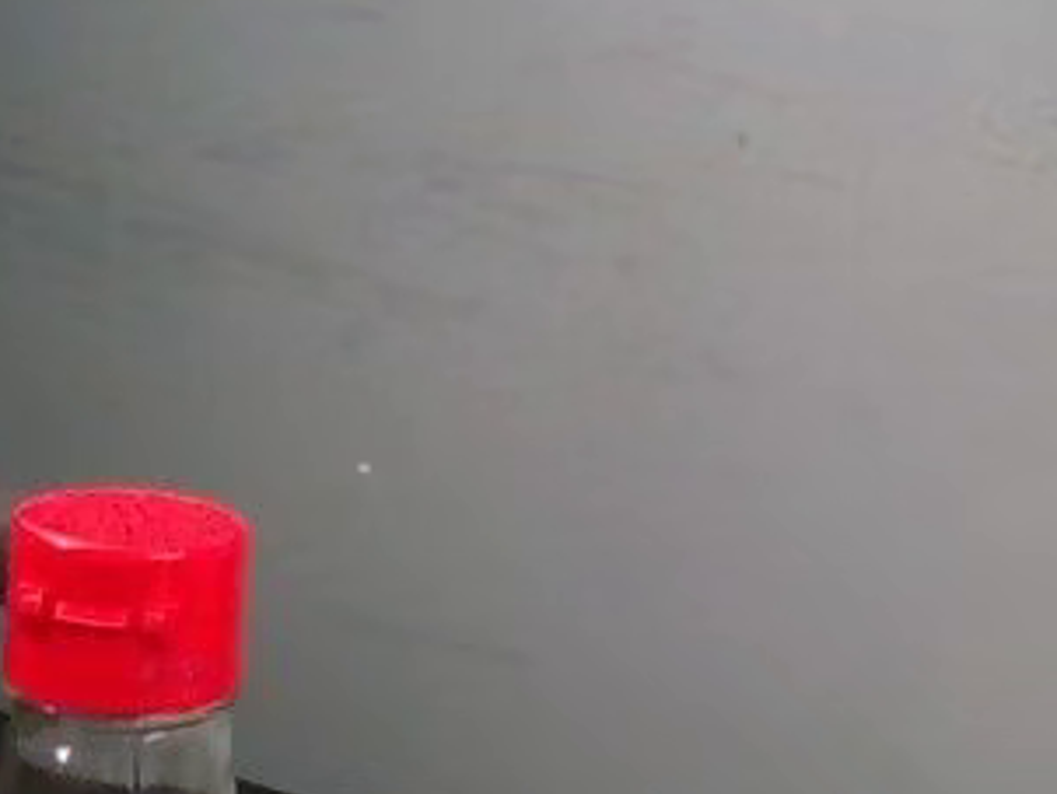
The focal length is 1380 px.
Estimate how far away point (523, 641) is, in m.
0.771
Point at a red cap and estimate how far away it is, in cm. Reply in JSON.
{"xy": [127, 578], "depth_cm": 16.9}
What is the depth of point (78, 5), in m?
0.728
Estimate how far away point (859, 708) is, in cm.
74.0
